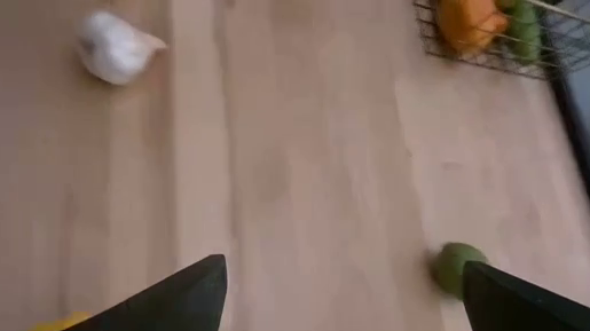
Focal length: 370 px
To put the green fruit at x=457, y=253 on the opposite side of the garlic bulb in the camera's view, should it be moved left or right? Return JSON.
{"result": "left"}
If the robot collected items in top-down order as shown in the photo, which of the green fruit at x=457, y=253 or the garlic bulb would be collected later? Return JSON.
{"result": "the green fruit"}
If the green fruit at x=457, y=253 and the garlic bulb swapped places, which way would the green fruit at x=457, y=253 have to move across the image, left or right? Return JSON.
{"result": "left"}
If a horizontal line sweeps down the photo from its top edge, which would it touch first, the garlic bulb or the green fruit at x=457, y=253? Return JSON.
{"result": "the garlic bulb"}
